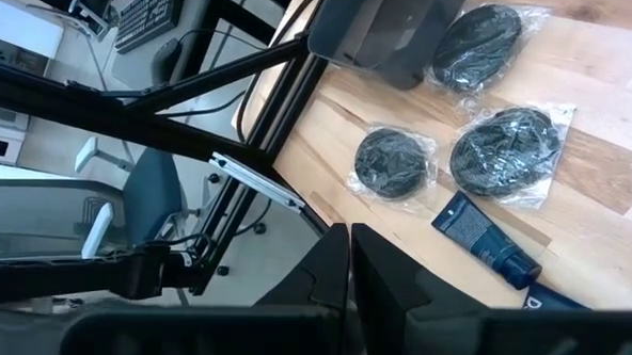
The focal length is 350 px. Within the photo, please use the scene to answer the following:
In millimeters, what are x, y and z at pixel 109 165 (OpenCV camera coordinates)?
(-1379, -78, 2305)

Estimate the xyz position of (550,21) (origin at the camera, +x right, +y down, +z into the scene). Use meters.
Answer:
(0.225, -0.149, 0.329)

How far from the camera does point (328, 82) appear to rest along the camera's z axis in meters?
0.536

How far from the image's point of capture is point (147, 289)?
565mm

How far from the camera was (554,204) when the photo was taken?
0.966 ft

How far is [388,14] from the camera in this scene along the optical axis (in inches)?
17.66

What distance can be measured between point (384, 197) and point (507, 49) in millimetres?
202

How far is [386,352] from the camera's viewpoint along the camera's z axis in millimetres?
70

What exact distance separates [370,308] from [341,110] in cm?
44.3

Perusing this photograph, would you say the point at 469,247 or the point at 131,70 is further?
the point at 131,70

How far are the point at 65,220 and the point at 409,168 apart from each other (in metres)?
2.244

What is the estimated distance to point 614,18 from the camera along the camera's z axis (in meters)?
0.294

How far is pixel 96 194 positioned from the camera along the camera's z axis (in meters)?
2.061

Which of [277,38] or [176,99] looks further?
[277,38]

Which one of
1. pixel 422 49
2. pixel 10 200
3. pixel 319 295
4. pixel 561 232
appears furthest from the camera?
pixel 10 200

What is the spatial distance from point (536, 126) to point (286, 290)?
1.087 feet

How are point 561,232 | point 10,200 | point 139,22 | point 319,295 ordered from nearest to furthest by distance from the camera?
point 319,295 → point 561,232 → point 139,22 → point 10,200

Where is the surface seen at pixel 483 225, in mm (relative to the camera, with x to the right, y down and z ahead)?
(154, 44, 318)

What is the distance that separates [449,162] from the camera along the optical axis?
1.197 ft

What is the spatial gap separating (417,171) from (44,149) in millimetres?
5096

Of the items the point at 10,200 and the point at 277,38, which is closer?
the point at 277,38

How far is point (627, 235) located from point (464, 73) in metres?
0.206

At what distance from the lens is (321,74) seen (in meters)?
0.550
